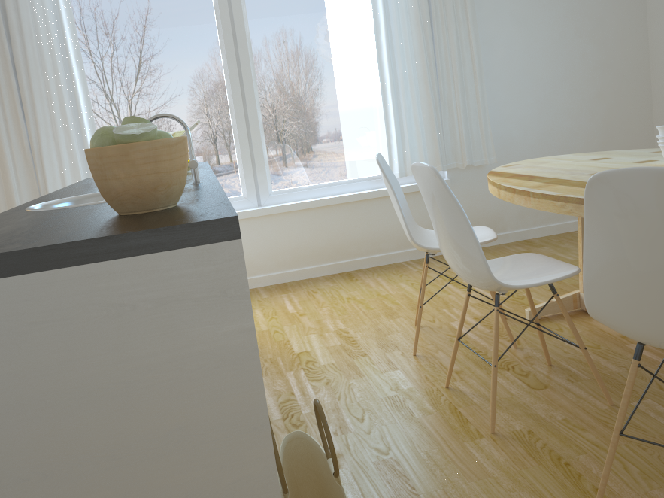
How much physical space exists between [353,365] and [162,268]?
1.98 meters

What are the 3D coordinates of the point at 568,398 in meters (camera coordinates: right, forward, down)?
(0.84, 2.40, 0.53)

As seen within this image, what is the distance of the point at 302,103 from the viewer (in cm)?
458

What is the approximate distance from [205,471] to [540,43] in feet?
14.5

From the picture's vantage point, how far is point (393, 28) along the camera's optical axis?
4.46 m

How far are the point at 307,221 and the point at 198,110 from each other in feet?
3.47

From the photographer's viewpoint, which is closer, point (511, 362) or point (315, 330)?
point (511, 362)

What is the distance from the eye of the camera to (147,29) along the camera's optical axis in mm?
4295

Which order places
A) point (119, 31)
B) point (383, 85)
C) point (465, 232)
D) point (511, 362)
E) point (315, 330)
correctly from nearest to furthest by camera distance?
point (465, 232) → point (511, 362) → point (315, 330) → point (119, 31) → point (383, 85)

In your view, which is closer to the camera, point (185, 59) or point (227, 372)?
point (227, 372)

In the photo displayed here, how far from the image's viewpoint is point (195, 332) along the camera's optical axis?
1.12 metres

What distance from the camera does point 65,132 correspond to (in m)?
4.12

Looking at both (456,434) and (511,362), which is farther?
(511,362)

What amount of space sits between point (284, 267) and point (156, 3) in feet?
6.41

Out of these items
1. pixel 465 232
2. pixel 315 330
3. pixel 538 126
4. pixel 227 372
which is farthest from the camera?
pixel 538 126

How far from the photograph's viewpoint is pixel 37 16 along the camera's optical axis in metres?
3.99

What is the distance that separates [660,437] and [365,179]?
2982 millimetres

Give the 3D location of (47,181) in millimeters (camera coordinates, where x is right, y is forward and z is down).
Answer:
(-1763, 4110, -418)

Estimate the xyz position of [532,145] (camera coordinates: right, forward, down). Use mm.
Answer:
(1476, 4877, -763)

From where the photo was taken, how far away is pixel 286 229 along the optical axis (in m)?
4.61

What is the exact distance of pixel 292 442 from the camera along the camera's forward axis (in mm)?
1714

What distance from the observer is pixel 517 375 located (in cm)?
264

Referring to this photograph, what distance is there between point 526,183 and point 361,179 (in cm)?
216
